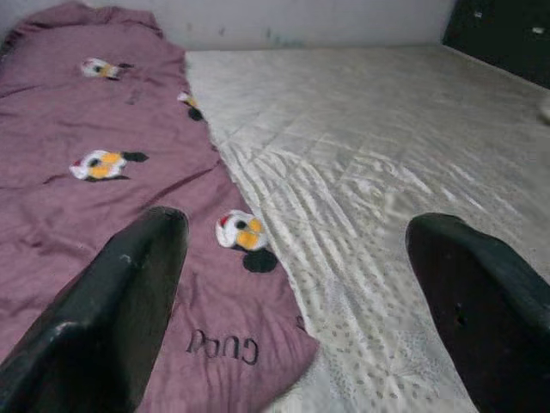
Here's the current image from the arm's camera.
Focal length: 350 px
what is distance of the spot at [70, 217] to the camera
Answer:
Around 54 centimeters.
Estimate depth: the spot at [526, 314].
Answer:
Around 6 centimeters.
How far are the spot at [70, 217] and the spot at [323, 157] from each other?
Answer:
Around 49 centimeters.
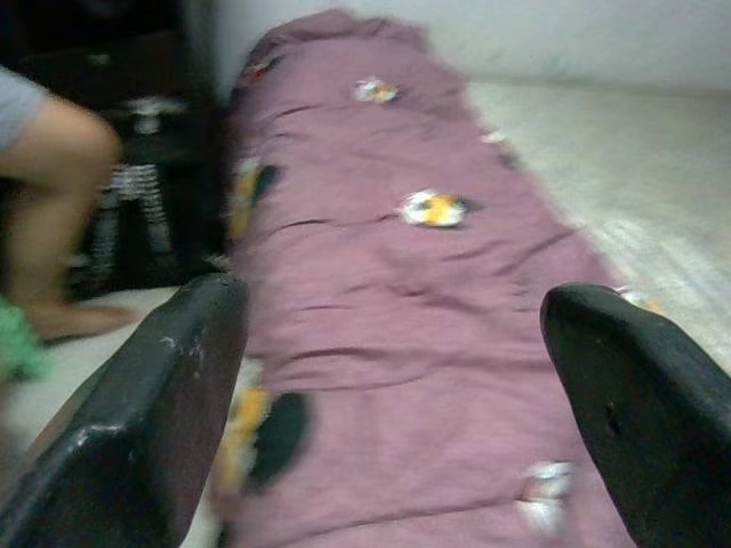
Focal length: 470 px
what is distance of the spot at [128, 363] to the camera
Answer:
Around 6 centimeters.
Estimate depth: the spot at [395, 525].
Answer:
Around 36 centimeters.
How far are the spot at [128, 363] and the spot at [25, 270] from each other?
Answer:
Around 95 centimeters.
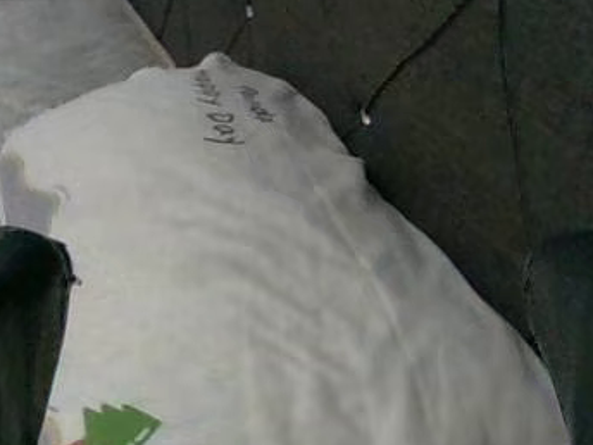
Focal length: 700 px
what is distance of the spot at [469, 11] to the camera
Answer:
Around 46 centimeters.
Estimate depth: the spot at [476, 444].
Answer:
Around 37 centimeters.
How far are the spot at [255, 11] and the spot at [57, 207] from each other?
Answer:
Around 37 centimeters.
